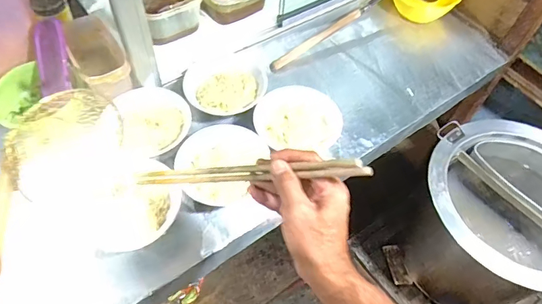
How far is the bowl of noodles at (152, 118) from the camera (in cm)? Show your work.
Edges: (121, 115), (192, 115)
Actual size ~ 13.0 cm
Size in pixels = 192 - 121 = 71 px
Focal length ~ 410 px
Distance = focal length * actual size / size in pixels = 410 * 13.0 / 71 = 75.1 cm
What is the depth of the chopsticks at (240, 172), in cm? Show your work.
Edges: (139, 175), (371, 167)
Actual size ~ 28.4 cm
Size in pixels = sqrt((371 - 139)**2 + (175 - 167)**2) = 232 px
Distance = focal length * actual size / size in pixels = 410 * 28.4 / 232 = 50.2 cm
